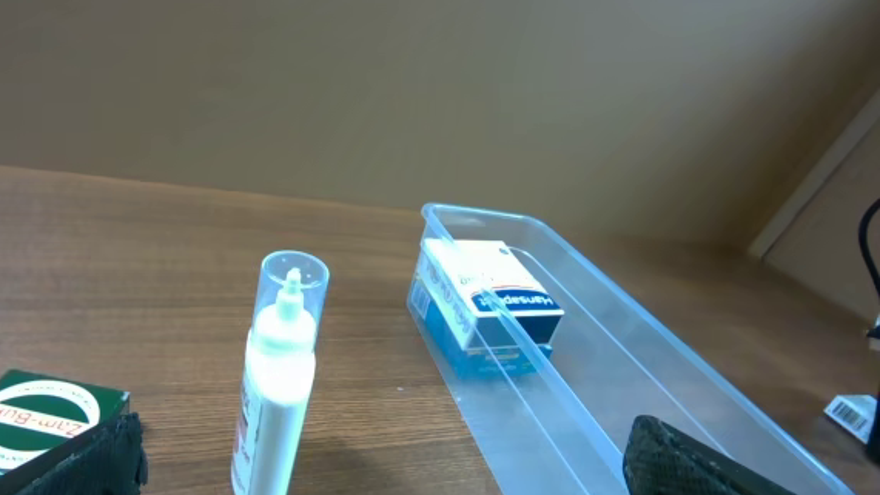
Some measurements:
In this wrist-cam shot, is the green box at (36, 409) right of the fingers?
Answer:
No
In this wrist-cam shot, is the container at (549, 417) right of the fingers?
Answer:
Yes
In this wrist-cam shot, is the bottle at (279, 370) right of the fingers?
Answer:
No
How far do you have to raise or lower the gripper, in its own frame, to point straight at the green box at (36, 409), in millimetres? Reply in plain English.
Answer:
The gripper's vertical error to the green box at (36, 409), expressed in its own frame, is 106 millimetres down.
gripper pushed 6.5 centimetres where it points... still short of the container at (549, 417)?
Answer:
Yes
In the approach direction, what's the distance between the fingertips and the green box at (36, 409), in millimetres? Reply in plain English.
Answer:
Depth-wise, along the approach, the green box at (36, 409) lies in front of the fingers by 123 millimetres.
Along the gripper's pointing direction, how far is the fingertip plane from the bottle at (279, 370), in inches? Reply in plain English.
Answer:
Looking down the gripper's axis, the fingertips are behind the bottle at (279, 370) by 4.0 inches.
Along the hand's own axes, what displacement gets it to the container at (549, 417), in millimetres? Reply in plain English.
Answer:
In the end effector's own frame, reaching the container at (549, 417) takes a move of 88 millimetres right, 122 millimetres down and 137 millimetres forward.
